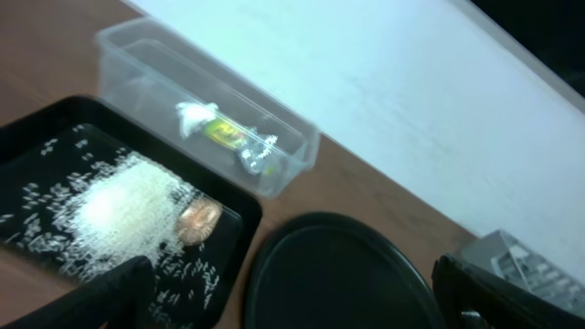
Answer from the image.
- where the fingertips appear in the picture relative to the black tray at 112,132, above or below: Below
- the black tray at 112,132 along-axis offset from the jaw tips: 28.6 cm
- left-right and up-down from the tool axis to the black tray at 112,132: Left: 23.2 cm / down: 5.6 cm
